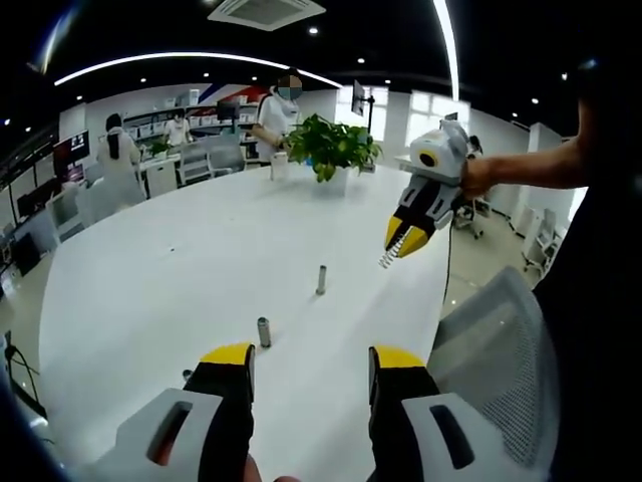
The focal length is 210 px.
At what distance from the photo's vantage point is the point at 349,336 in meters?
0.302

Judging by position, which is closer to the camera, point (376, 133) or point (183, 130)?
point (183, 130)

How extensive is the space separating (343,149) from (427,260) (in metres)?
0.498

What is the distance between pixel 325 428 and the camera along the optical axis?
182mm

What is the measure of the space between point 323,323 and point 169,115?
19.774 ft

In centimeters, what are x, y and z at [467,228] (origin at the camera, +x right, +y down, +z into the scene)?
(248.1, -35.9, 280.6)

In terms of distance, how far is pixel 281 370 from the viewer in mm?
248

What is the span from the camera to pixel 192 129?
4.020 meters

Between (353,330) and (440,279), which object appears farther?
(440,279)

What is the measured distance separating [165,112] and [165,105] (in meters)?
0.210

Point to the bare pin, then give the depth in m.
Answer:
(321,280), 0.362 m

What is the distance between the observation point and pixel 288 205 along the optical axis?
0.738 m

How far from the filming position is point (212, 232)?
0.543 metres

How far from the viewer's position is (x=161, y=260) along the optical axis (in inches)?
16.42

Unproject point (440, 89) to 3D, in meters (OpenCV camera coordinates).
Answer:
(3.079, -3.948, 3.405)

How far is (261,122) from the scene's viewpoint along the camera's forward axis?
4.294ft

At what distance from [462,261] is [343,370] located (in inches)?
93.14

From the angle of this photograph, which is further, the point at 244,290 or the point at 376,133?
the point at 376,133
